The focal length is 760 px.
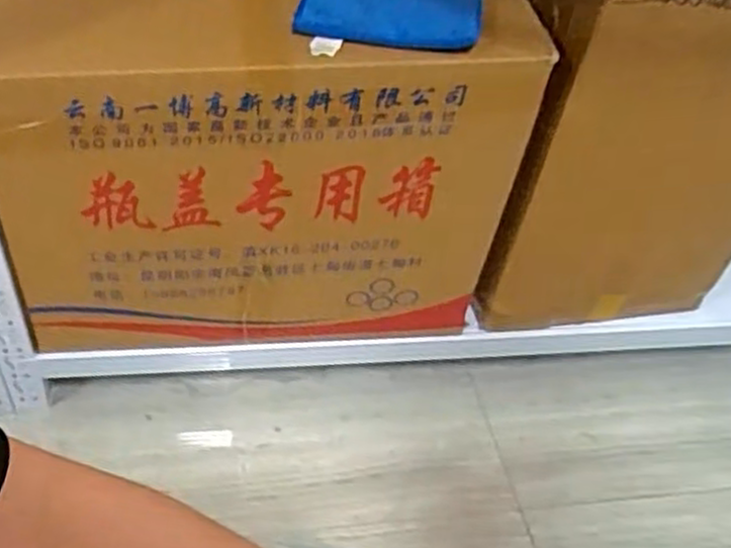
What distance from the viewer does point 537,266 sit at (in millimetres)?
1037

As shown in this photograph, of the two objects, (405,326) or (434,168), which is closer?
(434,168)

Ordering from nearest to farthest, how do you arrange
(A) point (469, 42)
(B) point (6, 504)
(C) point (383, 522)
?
1. (B) point (6, 504)
2. (A) point (469, 42)
3. (C) point (383, 522)

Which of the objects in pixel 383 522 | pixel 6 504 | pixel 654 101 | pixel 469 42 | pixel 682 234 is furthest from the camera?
pixel 383 522

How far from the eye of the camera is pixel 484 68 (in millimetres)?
760

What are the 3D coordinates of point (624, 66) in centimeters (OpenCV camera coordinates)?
(25.0, -20.8, 79.0)

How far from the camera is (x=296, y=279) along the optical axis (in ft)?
3.162

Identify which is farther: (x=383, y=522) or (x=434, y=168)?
(x=383, y=522)

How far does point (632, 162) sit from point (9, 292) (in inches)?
29.60

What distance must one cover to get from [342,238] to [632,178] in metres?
0.330

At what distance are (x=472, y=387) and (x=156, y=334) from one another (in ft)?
1.651

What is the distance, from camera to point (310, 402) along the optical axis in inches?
46.73

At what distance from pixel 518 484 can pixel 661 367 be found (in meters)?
0.338

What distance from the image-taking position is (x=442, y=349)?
1.144 meters

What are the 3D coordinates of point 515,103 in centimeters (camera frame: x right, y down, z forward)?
(14.8, -17.4, 79.3)

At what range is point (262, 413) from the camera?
1167mm

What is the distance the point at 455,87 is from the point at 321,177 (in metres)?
0.170

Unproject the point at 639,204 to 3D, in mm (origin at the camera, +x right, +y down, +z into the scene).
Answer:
(309, -85, 946)

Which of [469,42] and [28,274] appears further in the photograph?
[28,274]

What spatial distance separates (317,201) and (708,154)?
41.9cm

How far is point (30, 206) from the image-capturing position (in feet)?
2.613

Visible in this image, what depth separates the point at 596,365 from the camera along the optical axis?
1.305m

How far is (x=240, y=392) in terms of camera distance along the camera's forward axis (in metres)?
1.182
